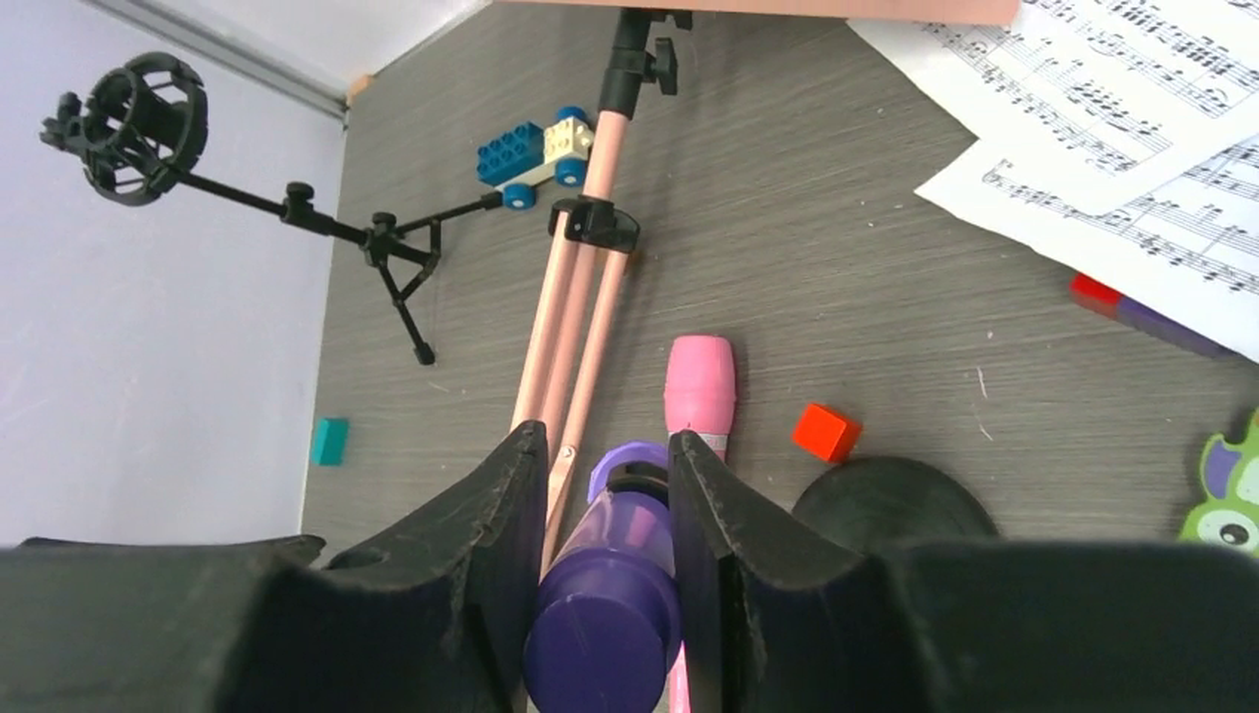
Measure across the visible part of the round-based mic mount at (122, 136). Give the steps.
Actual span ~ 9.2 cm
Edges: (86, 175), (189, 66)
Span in pixels = sqrt((189 - 86)**2 + (175 - 66)**2) = 150 px
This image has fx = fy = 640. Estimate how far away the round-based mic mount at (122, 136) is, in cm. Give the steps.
Distance from the camera = focal length * actual span / span in pixels = 640 * 9.2 / 150 = 39.3 cm
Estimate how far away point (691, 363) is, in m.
0.391
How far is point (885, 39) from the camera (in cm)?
38.4
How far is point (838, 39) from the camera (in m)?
0.410
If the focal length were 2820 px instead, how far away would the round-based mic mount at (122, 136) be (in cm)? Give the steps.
Distance from the camera = focal length * actual span / span in pixels = 2820 * 9.2 / 150 = 173.0 cm
